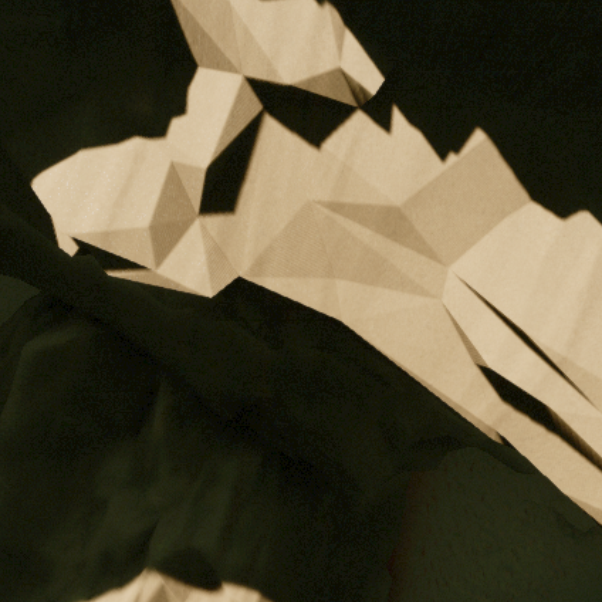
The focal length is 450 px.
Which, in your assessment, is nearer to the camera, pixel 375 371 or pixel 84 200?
pixel 84 200

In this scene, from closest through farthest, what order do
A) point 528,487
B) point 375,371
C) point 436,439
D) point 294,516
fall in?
1. point 375,371
2. point 436,439
3. point 294,516
4. point 528,487

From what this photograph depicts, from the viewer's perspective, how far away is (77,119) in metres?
4.62

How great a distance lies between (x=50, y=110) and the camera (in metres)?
4.72

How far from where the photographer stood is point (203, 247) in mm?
4746

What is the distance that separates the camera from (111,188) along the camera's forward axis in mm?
4529

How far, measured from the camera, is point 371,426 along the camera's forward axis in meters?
9.48

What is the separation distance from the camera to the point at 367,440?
9505 millimetres

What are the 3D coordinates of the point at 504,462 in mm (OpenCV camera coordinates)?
(4775, 3764, 10551)

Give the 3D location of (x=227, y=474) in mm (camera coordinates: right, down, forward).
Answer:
(-1682, 4024, 10537)

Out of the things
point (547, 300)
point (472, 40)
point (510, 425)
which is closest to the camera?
point (472, 40)

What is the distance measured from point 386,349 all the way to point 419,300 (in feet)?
2.21

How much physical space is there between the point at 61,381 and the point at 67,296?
5.86 ft

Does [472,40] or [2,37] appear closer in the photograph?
[472,40]

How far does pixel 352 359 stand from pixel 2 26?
6.16 meters

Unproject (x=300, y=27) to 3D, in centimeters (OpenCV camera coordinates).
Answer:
(0, -248, 413)

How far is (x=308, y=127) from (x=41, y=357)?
778 cm

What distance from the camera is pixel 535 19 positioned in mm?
3633

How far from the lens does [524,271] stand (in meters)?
4.42

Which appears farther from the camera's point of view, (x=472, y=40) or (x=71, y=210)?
(x=71, y=210)

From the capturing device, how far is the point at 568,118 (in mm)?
4182

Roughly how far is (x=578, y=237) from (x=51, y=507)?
10595mm

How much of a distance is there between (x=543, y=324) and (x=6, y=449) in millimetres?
9952
